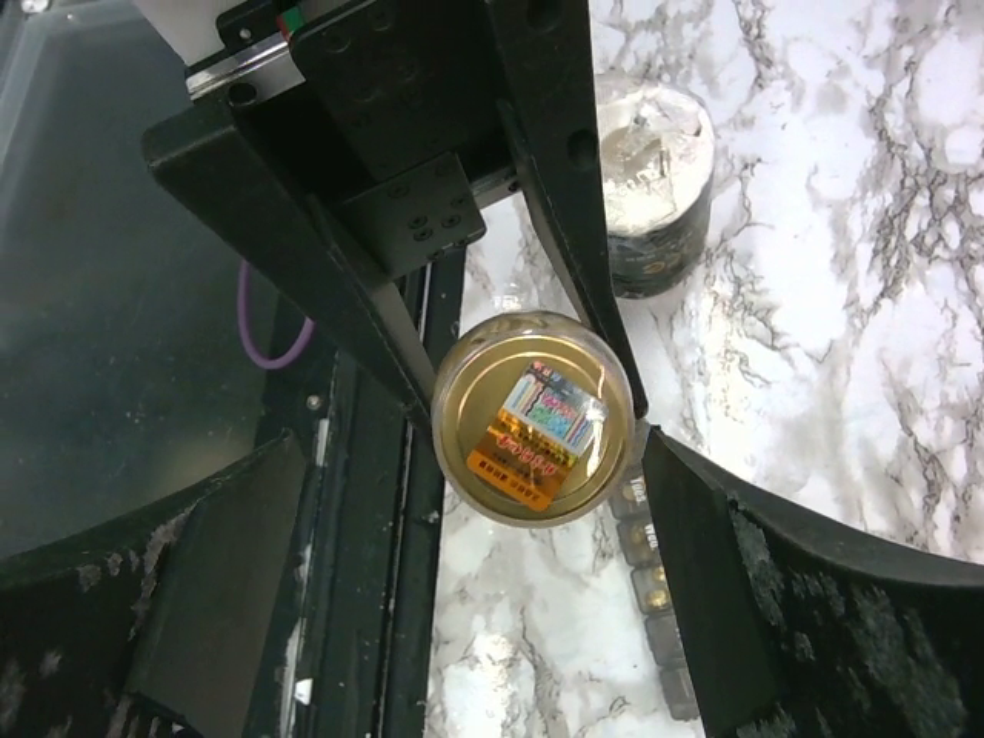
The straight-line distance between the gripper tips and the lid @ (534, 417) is 0.036 metres.
